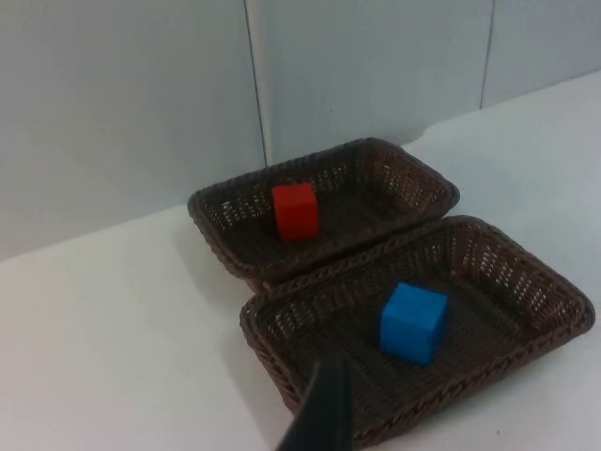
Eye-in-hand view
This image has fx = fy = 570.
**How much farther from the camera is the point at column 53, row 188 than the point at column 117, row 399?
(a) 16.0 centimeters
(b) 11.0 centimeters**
(a)

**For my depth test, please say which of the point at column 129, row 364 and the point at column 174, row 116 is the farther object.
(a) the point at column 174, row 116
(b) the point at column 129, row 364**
(a)

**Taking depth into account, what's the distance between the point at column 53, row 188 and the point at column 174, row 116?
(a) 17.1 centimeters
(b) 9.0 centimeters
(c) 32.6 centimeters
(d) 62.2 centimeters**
(a)

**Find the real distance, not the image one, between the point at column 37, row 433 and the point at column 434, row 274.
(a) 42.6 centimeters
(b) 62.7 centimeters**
(a)

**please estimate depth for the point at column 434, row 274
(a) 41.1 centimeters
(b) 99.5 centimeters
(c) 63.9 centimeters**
(c)

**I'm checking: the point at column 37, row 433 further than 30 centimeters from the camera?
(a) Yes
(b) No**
(a)

